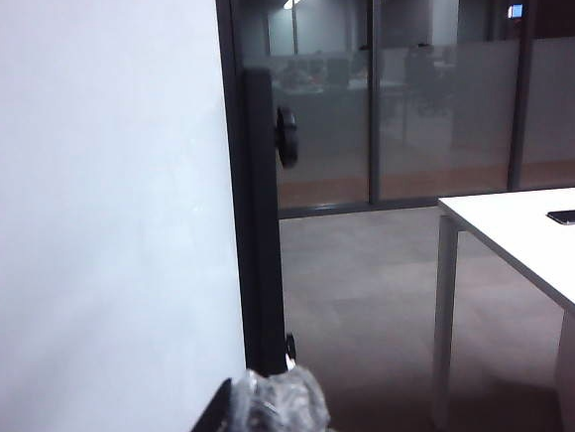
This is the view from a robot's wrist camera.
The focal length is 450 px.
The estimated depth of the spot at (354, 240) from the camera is 2790 millimeters.
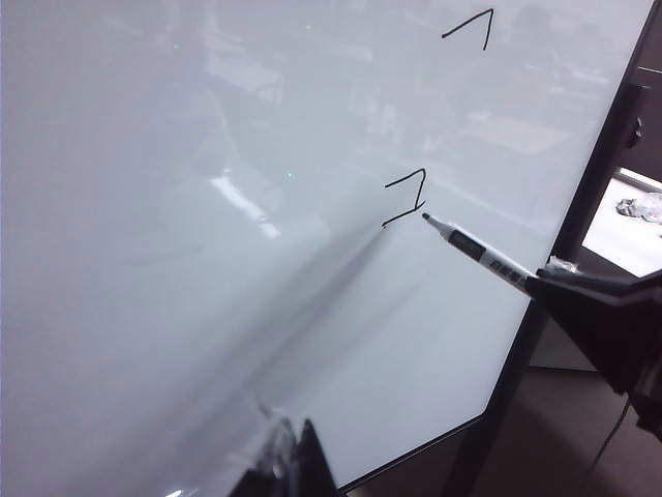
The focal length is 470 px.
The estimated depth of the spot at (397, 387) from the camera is 529 millimeters.
